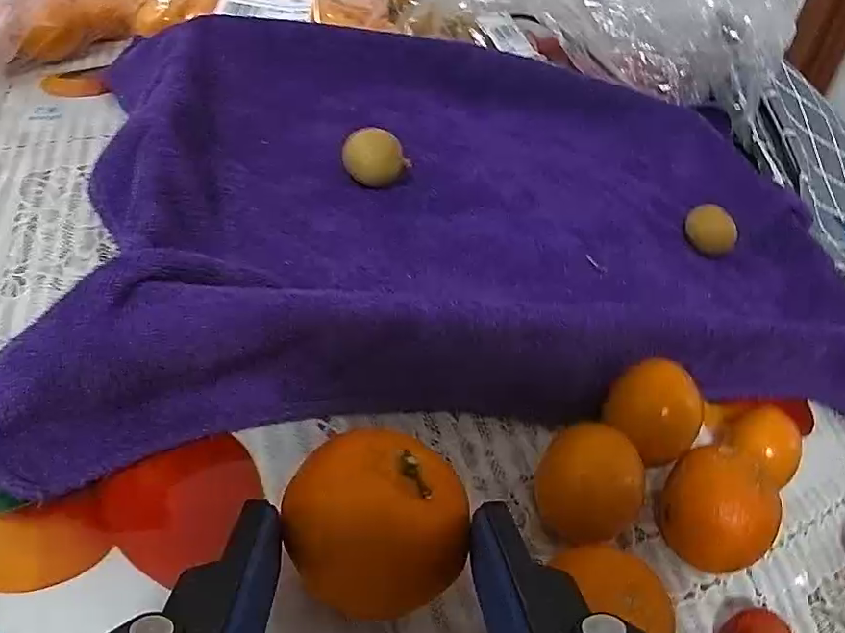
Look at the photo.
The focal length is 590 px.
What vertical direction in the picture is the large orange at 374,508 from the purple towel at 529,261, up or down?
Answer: down
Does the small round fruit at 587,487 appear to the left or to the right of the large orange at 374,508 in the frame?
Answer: right
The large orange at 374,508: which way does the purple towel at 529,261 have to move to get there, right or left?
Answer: left
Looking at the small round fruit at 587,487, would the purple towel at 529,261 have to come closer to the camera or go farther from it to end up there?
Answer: closer
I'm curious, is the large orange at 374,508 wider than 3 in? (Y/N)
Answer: N
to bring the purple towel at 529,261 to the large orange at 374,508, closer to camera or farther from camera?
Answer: closer
